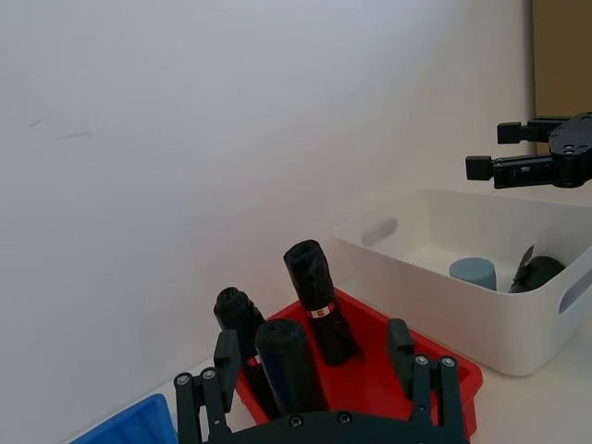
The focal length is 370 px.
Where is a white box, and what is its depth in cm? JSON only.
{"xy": [401, 247], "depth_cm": 62.6}
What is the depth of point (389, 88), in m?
0.614
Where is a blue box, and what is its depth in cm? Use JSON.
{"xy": [144, 423], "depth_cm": 38.7}
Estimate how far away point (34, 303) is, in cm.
42.2
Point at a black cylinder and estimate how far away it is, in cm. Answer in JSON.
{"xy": [305, 259], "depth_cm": 39.4}
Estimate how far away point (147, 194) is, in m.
0.461
